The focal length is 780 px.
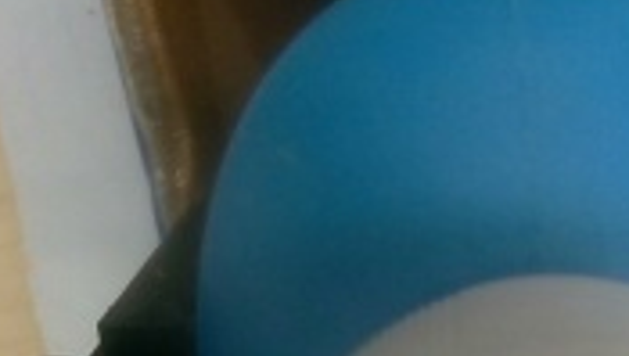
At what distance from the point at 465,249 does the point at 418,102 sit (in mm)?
17

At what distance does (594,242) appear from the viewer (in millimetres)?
75

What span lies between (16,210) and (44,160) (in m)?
0.03

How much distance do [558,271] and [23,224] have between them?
279mm

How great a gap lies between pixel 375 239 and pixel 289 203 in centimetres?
1.1

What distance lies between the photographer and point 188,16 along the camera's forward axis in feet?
0.41

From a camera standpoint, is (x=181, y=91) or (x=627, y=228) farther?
(x=181, y=91)

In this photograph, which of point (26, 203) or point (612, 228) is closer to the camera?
point (612, 228)

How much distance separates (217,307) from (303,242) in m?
0.01

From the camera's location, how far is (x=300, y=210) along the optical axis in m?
0.09

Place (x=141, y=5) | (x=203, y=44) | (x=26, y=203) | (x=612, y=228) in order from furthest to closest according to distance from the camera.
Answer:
(x=26, y=203), (x=203, y=44), (x=141, y=5), (x=612, y=228)

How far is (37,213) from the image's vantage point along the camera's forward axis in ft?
1.03

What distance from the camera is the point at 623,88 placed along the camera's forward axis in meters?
0.08

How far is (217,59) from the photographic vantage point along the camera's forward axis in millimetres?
136

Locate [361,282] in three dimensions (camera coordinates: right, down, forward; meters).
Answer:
(0.005, 0.011, 0.080)

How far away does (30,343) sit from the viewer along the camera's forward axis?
0.34 metres

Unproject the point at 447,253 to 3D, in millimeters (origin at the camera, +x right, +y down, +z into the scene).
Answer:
(13, 8, 77)

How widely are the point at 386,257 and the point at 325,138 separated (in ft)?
0.05

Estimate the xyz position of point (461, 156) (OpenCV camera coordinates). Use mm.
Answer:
(15, -2, 80)

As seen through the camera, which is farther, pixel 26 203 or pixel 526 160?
pixel 26 203

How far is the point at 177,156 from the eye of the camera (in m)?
0.11

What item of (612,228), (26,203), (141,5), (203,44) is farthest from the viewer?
(26,203)

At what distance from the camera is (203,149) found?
11.6 cm
